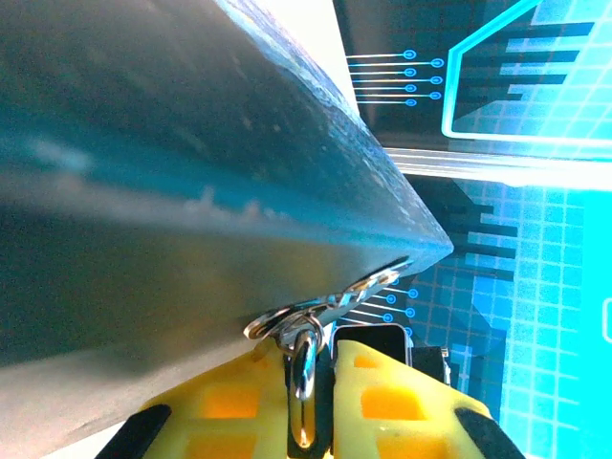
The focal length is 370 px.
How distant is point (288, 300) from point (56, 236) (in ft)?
0.158

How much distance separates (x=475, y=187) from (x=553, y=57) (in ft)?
0.975

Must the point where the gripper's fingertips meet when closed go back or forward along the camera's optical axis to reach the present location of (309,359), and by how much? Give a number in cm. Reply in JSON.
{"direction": "back", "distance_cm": 2.3}

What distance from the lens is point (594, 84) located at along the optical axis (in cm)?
51.3

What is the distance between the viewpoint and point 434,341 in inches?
26.77

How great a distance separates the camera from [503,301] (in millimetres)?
670

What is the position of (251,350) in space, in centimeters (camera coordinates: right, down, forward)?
(-1.2, 2.8, 8.5)

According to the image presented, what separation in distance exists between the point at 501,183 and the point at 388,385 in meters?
0.772

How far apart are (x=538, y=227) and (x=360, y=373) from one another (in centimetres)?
75.2

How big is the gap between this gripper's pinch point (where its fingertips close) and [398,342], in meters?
0.121

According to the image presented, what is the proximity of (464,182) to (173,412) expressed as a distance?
78.7 centimetres

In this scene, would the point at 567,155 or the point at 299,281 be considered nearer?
the point at 299,281

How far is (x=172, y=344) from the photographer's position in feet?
0.200

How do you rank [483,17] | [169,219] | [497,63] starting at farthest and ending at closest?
[497,63] > [483,17] > [169,219]

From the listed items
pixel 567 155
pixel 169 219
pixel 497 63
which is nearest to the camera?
pixel 169 219

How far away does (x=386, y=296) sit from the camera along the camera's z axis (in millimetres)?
730

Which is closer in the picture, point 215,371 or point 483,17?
point 215,371

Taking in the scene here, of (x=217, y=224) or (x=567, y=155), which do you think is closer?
(x=217, y=224)

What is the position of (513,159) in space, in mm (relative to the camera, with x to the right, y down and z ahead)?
(401, -134, 711)

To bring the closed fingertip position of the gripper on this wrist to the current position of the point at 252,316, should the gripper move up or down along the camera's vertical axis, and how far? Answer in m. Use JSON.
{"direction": "up", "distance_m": 0.018}

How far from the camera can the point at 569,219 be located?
0.681 meters

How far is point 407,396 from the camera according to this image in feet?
0.225

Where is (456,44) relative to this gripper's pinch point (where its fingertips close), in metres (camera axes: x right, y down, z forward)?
(0.204, -0.285, 0.409)

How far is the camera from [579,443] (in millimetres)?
575

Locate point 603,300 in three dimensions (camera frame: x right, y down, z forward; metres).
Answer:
(0.507, 0.122, 0.627)

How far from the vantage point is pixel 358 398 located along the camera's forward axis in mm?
66

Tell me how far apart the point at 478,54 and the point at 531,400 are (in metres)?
0.552
